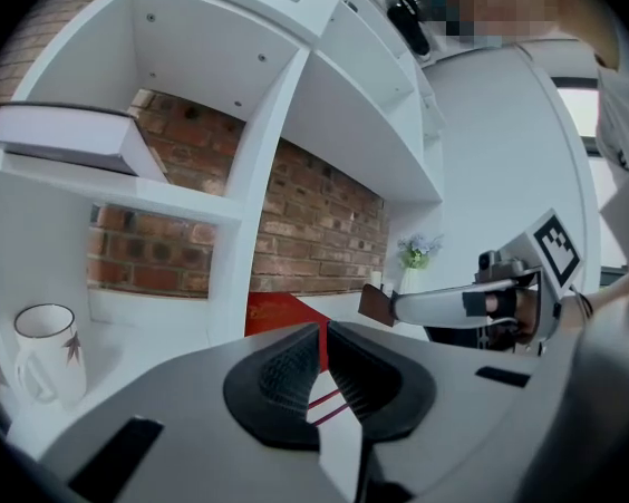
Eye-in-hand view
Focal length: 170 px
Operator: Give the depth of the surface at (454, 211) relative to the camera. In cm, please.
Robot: 53.2
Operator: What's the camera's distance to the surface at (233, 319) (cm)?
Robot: 14.3
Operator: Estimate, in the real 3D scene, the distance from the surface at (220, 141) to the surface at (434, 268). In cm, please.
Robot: 82.8
